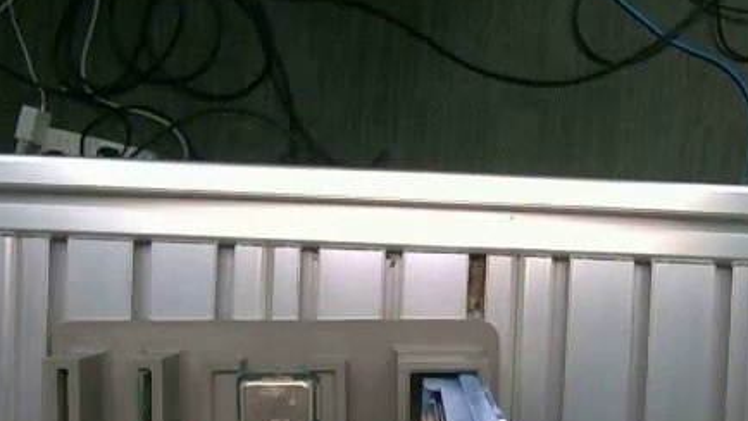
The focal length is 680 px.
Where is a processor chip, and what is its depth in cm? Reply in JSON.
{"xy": [276, 402], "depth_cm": 30.4}
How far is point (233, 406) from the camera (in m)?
0.307
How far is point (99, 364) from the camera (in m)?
0.310
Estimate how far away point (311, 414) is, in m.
0.305
